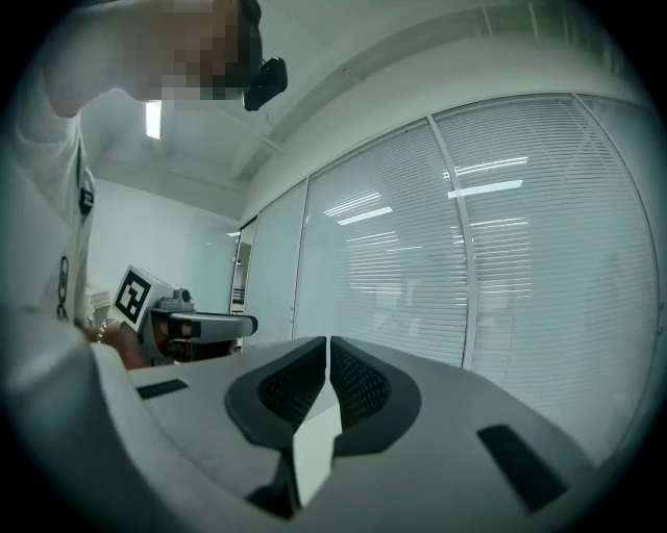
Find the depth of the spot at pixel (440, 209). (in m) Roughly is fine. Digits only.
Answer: 0.55
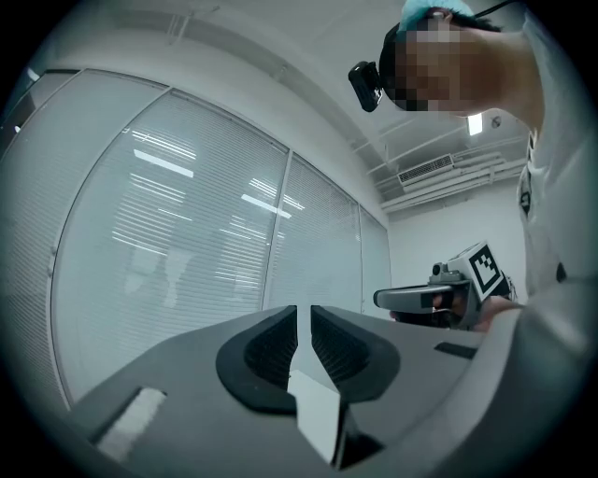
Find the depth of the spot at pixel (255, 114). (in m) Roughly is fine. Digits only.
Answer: 0.78
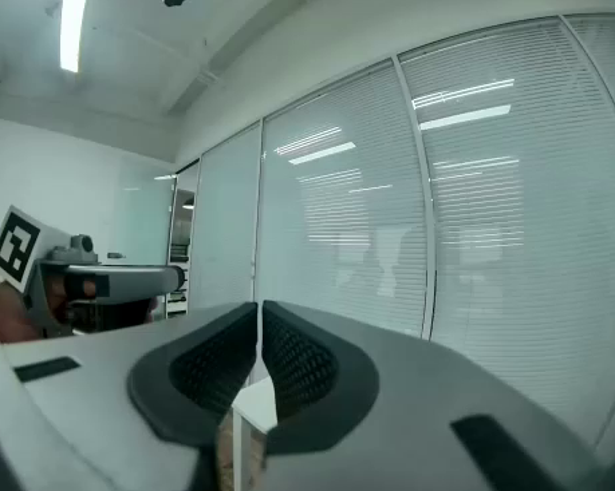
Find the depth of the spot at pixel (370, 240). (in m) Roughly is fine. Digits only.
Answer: 0.90
